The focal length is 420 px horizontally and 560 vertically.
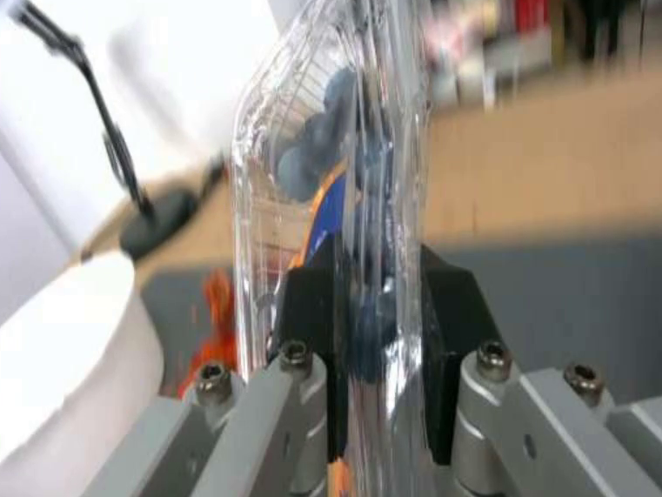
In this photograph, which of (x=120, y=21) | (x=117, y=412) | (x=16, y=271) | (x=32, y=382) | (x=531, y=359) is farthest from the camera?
(x=16, y=271)

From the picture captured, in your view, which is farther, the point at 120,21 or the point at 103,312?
the point at 120,21

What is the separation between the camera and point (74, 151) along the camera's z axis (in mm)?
1000

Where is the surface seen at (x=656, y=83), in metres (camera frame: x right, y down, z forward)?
(0.383, -0.145, 0.489)

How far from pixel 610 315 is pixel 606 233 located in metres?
0.078

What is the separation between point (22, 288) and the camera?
1.118m

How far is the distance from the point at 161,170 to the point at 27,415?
504 millimetres

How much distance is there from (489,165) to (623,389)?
0.275 metres

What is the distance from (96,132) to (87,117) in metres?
0.028

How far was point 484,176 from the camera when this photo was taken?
50.4cm

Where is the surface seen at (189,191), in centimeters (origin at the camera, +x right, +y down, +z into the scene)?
(-27.0, -8.2, 80.4)

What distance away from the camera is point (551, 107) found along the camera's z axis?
0.543 meters

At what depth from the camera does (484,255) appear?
1.359 feet

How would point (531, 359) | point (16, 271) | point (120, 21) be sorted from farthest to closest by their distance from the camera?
point (16, 271), point (120, 21), point (531, 359)

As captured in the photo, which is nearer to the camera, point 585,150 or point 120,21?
point 585,150

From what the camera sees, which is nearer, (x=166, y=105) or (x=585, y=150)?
(x=585, y=150)

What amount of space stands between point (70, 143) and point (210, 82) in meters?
0.474

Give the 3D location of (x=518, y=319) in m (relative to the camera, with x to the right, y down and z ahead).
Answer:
(0.156, 0.045, 0.349)

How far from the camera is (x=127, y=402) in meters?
0.413

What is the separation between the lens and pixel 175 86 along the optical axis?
0.786 meters

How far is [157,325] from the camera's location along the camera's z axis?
1.872 ft

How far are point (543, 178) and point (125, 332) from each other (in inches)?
17.73

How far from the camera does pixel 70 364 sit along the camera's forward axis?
1.720ft
